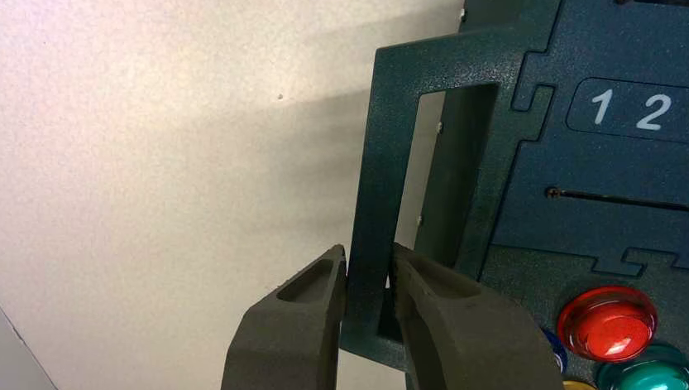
Q1. Estimate, in the real 3D scene, the distance from point x=223, y=183 to point x=147, y=253. Answer in cm.
A1. 8.1

Q2. How far does the camera sit from point x=223, y=183 (cm)?
A2. 21.4

Q3. Estimate depth: point x=147, y=253. Answer in cm.
A3. 24.0

Q4. Estimate the distance between the camera and point x=198, y=320. Answer in cm.
A4. 26.1

Q5. Estimate the camera's range to point x=202, y=64. Answer in cm.
A5. 18.7

Q6. Checking: how far is point x=96, y=77 from my camera right now (cm)?
A6. 19.4

Q7. please estimate depth for point x=13, y=291
Answer in cm.
A7. 26.6

Q8. Tell me the distance from the viewpoint to point x=300, y=293. Answer in cm.
A8. 9.4

